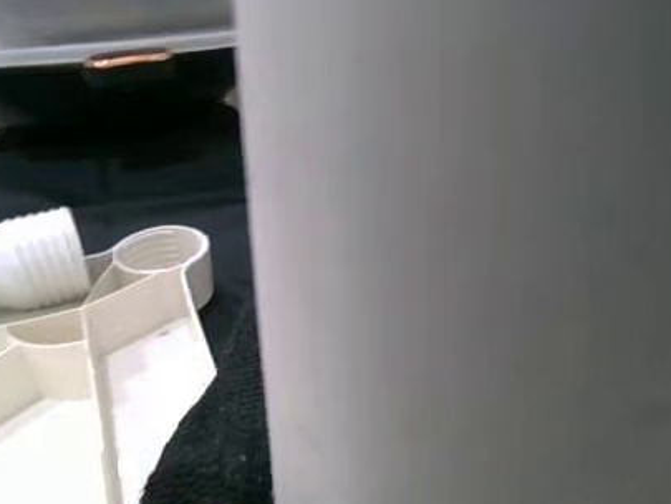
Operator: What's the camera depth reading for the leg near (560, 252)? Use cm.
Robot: 5cm
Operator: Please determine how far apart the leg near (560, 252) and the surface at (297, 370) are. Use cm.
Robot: 3cm
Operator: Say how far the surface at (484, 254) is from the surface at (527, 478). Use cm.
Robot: 2cm
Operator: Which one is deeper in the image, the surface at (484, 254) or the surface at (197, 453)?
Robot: the surface at (197, 453)
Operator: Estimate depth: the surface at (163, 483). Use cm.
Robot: 7cm
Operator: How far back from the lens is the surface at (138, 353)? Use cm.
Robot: 31cm
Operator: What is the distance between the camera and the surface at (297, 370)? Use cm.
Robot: 6cm
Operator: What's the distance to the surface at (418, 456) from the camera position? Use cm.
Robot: 6cm
